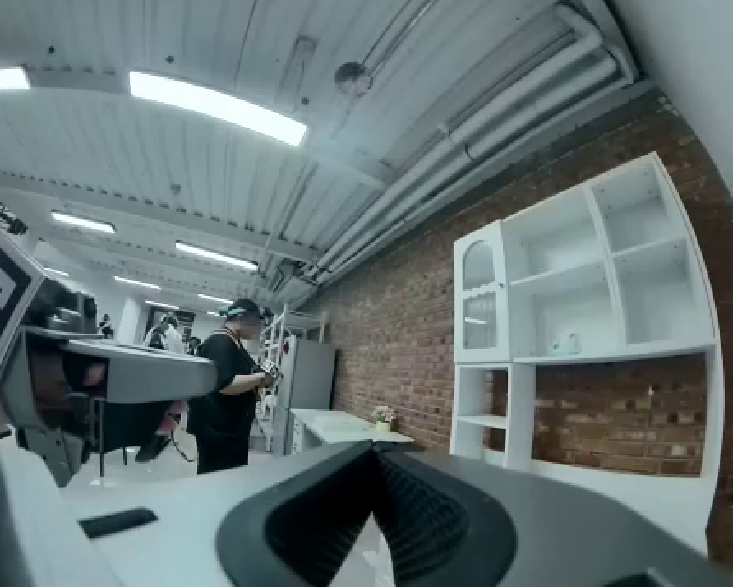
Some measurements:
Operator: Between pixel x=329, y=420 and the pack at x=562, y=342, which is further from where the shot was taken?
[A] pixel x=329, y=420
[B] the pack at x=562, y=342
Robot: A
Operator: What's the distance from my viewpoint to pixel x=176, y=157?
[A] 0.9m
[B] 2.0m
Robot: B
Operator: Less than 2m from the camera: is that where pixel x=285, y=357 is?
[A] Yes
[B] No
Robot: B
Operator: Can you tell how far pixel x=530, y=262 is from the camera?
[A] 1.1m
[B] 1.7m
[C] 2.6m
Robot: A
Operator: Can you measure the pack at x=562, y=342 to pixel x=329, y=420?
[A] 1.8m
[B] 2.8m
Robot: A
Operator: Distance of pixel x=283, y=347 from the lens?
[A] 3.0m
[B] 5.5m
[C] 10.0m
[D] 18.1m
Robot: A
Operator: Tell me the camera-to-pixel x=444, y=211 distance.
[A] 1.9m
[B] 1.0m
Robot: A
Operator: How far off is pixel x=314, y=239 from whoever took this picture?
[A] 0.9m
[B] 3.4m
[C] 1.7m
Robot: B
